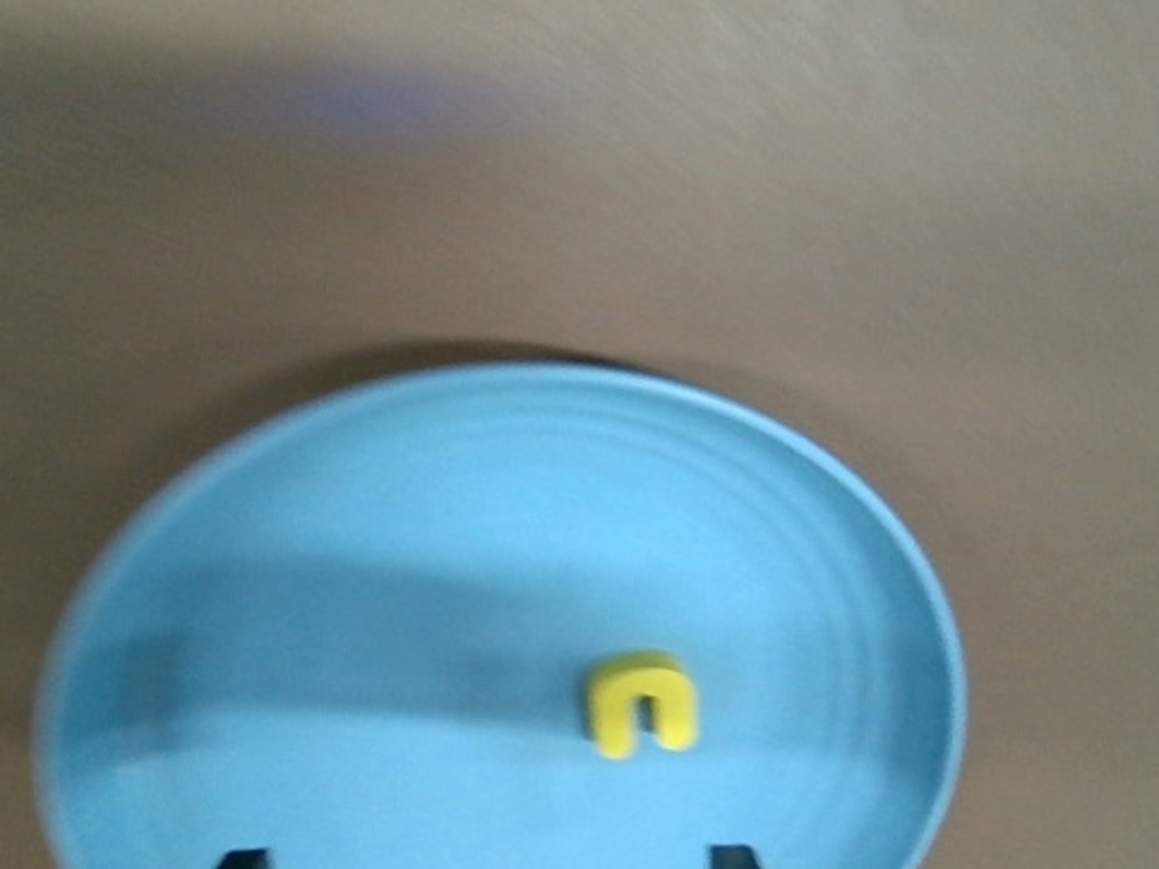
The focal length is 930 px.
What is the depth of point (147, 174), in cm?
16.3
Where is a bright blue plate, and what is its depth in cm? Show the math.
Position in the image: (262, 680)
Edge pixels: (34, 728), (963, 728)
Apparent size = 963 - 34 = 929 px
Physical size: about 19.4 cm
Depth = focal length * physical size / apparent size = 930 * 19.4 / 929 = 19.4 cm
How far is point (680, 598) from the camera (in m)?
0.205
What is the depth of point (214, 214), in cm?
16.7
